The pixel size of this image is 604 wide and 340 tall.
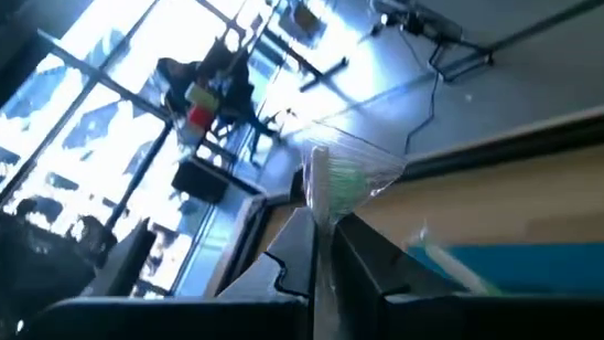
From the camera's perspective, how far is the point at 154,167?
3609 millimetres

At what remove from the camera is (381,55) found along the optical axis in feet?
8.64

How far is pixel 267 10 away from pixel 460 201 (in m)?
2.85

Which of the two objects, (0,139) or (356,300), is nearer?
(356,300)

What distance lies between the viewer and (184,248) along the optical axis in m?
3.61

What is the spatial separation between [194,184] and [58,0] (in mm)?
2178

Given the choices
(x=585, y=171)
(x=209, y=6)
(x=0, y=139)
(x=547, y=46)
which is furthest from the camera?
(x=209, y=6)

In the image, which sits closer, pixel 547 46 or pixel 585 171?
pixel 585 171

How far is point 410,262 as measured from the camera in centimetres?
7.1

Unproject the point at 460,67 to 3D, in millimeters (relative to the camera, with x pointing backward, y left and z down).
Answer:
(-1853, -821, -531)

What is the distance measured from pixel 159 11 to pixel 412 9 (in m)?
3.13

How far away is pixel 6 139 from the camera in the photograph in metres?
3.10

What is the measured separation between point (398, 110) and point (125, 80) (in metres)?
2.87

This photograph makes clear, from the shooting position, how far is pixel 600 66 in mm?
1294

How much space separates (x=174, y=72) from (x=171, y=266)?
6.354 ft

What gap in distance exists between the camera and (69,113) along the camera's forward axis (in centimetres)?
334.1

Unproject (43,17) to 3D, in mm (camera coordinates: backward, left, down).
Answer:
(-3176, 2413, -1424)

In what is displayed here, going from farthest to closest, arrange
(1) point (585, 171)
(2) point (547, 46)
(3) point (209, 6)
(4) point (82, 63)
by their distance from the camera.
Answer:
(3) point (209, 6), (4) point (82, 63), (2) point (547, 46), (1) point (585, 171)

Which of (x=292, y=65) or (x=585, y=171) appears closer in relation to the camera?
(x=585, y=171)

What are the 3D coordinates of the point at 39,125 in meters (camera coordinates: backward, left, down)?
(-3.219, 2.460, -0.417)

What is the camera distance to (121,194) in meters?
3.47

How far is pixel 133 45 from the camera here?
11.986ft

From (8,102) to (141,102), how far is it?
3.732 ft
